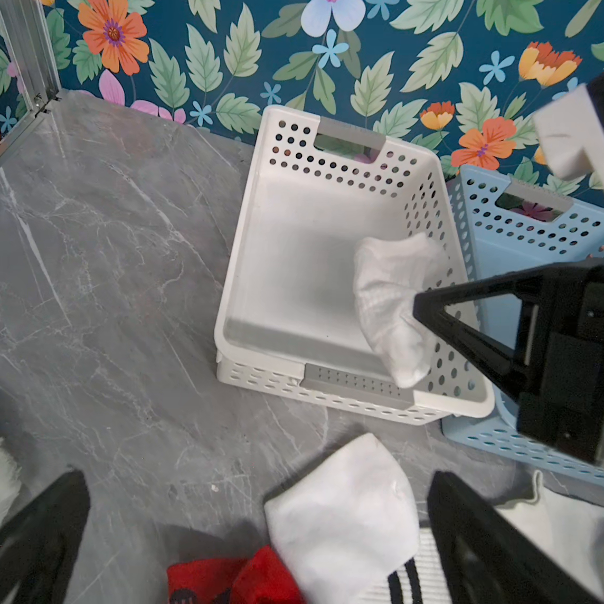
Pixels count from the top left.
Along the tool axis, the white basket located at column 321, row 200 sits beyond the tool tip by three hundred eighty-seven millimetres.
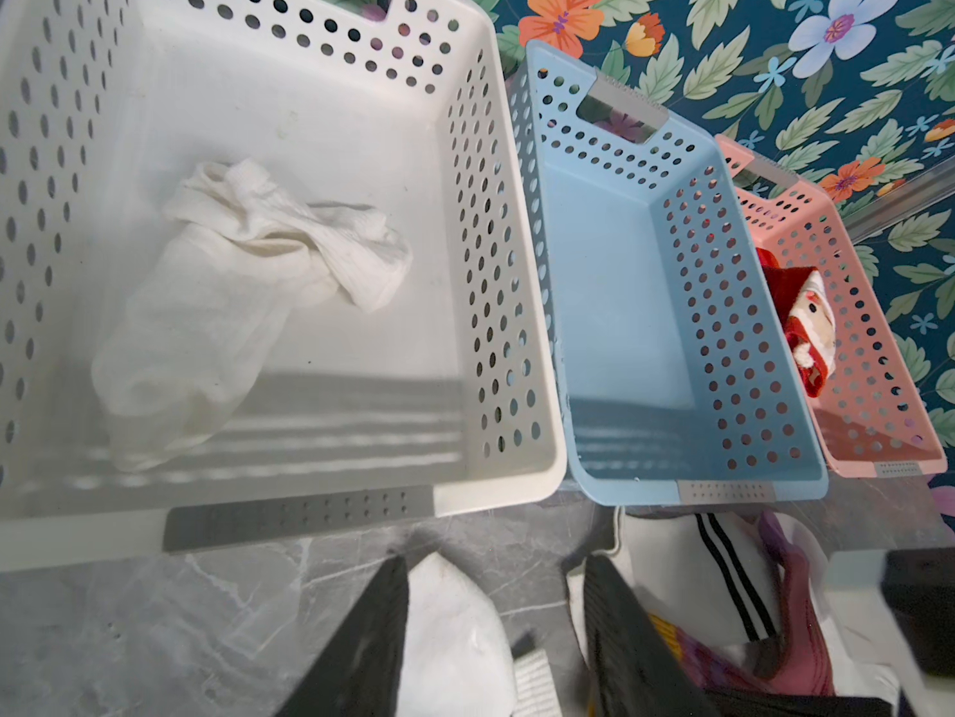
Along the tool axis, the blue basket located at column 681, row 391 sits beyond the tool tip by two hundred forty-eight millimetres.
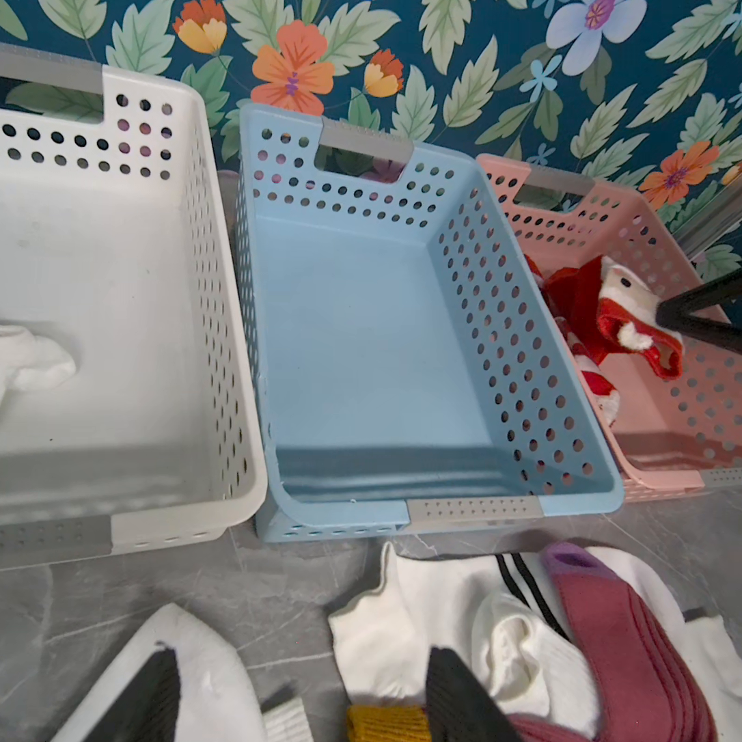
Along the tool axis, the blue basket located at column 431, row 425 sits beyond the tool tip by two hundred forty-eight millimetres.
